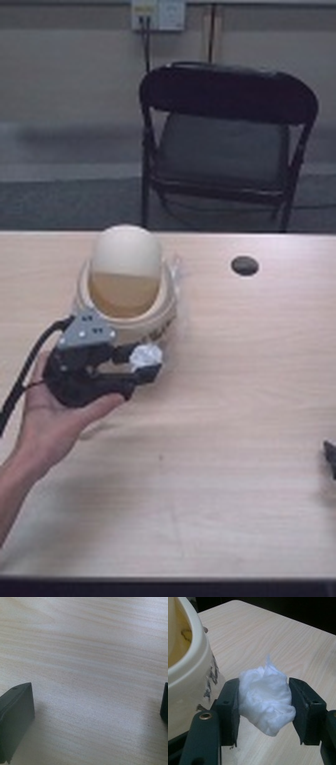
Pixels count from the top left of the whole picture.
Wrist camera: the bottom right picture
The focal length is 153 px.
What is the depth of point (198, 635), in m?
0.128
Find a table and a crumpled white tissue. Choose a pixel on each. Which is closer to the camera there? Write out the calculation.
Table: pixel (297, 642), depth ≈ 39.6 cm
Crumpled white tissue: pixel (265, 698), depth ≈ 9.4 cm
Depths: 9.4 < 39.6
Answer: crumpled white tissue
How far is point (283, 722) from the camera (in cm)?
8.5
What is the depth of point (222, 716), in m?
0.073
